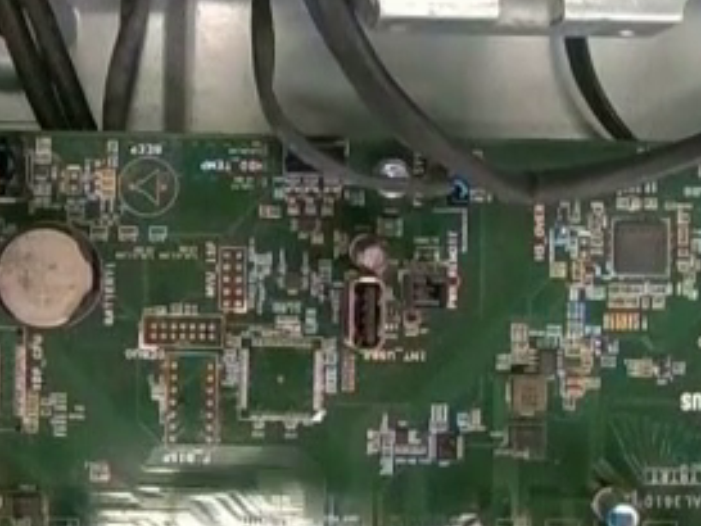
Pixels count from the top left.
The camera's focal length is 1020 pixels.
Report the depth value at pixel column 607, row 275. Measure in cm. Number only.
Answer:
21.7
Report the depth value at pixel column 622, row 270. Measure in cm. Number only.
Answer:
21.7
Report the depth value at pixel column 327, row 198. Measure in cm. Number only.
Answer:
21.1
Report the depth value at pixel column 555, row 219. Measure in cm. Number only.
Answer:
21.5
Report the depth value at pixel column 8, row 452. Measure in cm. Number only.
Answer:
20.9
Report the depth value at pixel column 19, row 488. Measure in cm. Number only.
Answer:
21.0
